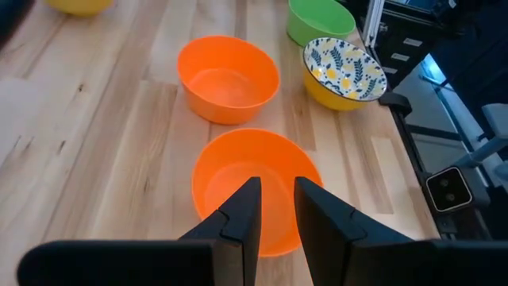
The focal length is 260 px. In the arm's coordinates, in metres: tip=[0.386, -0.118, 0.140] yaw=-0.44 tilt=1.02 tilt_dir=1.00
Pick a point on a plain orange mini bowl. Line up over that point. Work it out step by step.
Plain orange mini bowl: pixel (228, 72)
Going straight down, the gripper lands at: (233, 269)
Error right in the picture ≈ -0.024 m
Error up in the picture ≈ 0.241 m
Picture right, in the arm's axes = (cos(yaw), sin(yaw)) = (cos(-0.44), sin(-0.44)) = (0.905, -0.426)
Picture up, in the arm's axes = (-sin(yaw), cos(yaw)) = (0.426, 0.905)
Move = error right · picture right + error up · picture up = -0.024 · (0.905, -0.426) + 0.241 · (0.426, 0.905) = (0.081, 0.228) m
New position = tip + move = (0.386, -0.118) + (0.081, 0.228) = (0.467, 0.110) m
Length of the move = √(0.081² + 0.228²) = 0.242 m
Lined up before moving (within 0.02 m)? 0.242 ≥ 0.02, so no
